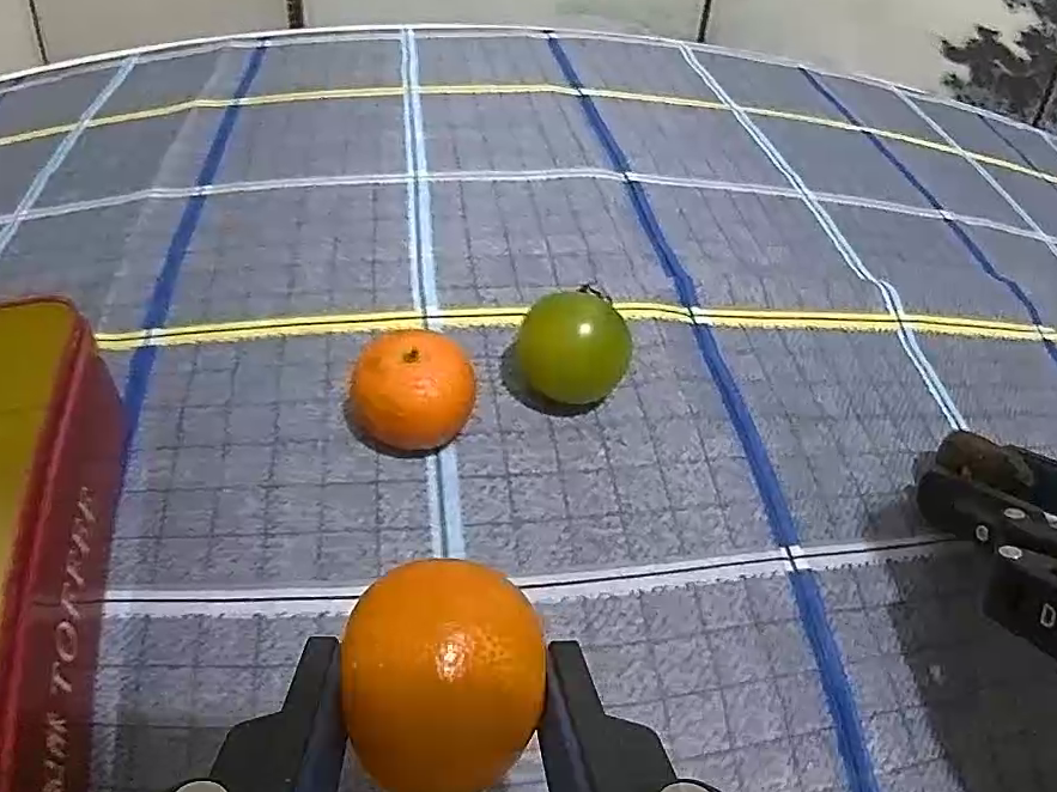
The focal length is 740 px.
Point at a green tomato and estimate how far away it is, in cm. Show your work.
Location: (571, 349)
Edges: (560, 291), (586, 405)
Span in the image = sqrt((586 - 560)^2 + (405 - 291)^2) = 117 px
Actual span: about 3.7 cm
Distance = focal length * actual span / span in the image = 740 * 3.7 / 117 = 23.4 cm
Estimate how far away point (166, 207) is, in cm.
31.8
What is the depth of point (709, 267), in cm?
29.0
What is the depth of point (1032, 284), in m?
0.31
